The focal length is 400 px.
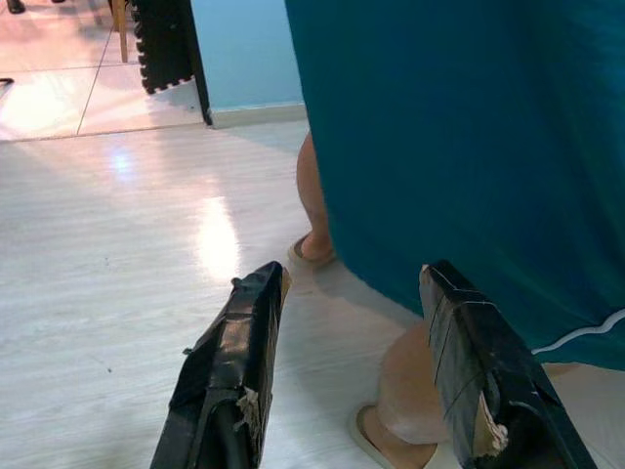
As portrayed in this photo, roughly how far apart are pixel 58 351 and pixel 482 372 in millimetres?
916

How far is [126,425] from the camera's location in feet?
2.33

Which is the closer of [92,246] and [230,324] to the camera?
[230,324]

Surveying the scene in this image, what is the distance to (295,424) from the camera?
2.329ft

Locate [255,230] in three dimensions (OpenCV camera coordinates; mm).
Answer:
(-142, 0, 1012)

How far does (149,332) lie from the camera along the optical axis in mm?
824

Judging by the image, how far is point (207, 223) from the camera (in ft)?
3.34

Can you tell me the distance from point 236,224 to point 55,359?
47.2 cm

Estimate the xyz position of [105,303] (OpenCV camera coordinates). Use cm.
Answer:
(-44.0, 15.7, 86.0)

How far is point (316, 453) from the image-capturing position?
2.228 feet

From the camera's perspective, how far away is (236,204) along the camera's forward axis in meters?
1.07

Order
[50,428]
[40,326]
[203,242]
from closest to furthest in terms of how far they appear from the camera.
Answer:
[50,428] < [40,326] < [203,242]

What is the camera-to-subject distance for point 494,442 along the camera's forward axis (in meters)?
0.06

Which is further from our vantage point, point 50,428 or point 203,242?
point 203,242

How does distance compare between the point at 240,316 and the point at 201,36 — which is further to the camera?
the point at 201,36

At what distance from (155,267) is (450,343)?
0.93 meters

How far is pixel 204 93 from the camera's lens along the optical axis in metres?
1.21

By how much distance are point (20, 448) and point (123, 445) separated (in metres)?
0.16

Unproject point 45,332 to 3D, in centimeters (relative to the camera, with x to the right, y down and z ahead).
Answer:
(-53.7, 20.7, 81.2)

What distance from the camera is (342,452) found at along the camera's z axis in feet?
2.23

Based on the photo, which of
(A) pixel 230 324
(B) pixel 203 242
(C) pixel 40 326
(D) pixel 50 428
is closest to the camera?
(A) pixel 230 324

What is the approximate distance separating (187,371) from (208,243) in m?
0.94

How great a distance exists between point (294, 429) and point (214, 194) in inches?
24.82
